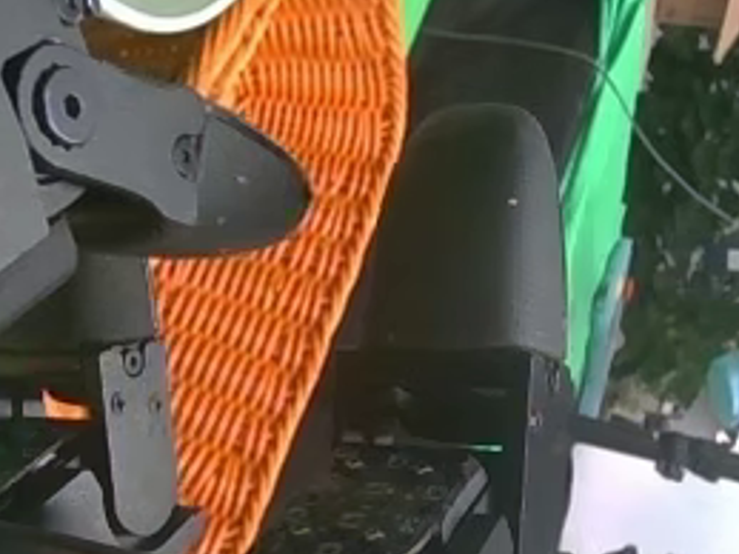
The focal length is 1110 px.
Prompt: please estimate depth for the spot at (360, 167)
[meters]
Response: roughly 0.531 meters

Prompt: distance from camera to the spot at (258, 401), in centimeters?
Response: roughly 46.3 centimeters

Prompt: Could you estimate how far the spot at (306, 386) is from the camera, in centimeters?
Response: roughly 46.9 centimeters

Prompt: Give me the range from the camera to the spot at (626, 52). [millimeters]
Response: roughly 1283 millimeters

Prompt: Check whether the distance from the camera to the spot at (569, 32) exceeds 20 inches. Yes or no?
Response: yes

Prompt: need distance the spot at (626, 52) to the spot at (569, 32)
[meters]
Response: roughly 0.111 meters

